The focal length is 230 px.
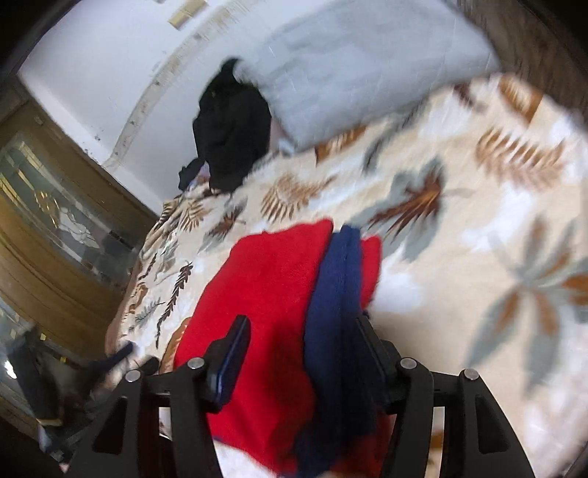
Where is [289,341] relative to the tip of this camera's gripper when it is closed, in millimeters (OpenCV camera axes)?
(-8, 25, 33)

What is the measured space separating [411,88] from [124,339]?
0.95m

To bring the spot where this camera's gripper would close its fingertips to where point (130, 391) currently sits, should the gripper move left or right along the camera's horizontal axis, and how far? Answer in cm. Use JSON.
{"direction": "left", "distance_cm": 6.0}

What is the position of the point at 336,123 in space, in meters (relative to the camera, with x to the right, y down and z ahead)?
(0.074, -0.263, 0.377)

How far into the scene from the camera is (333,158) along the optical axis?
39.1 centimetres

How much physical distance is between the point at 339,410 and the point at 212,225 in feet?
1.71

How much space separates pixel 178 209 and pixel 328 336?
2.667 feet

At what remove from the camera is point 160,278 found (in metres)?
0.55

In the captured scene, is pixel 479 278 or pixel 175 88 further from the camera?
pixel 175 88

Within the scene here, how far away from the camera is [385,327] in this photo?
179 millimetres

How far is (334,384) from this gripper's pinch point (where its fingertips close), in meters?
0.05

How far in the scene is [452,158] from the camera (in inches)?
8.93

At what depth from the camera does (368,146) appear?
0.35 m

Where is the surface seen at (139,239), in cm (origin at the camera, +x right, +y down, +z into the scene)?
(-99.0, -12.4, 115.1)

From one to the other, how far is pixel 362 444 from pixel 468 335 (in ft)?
0.36

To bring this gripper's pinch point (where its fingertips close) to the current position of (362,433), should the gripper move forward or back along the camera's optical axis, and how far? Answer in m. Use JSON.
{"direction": "back", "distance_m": 0.022}

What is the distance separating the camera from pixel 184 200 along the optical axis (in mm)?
753

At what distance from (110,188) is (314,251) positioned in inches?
58.16

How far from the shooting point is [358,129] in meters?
0.39

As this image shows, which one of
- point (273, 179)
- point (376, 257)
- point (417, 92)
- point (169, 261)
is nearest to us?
point (376, 257)

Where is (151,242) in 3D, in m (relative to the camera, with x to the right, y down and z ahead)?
(-0.595, -0.069, 0.774)

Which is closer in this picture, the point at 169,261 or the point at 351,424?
the point at 351,424

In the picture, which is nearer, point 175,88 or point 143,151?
point 175,88

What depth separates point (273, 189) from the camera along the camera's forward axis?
1.488ft

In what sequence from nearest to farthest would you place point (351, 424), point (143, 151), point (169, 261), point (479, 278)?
point (351, 424) → point (479, 278) → point (169, 261) → point (143, 151)

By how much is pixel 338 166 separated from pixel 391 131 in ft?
0.40

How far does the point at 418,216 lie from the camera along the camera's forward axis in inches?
8.89
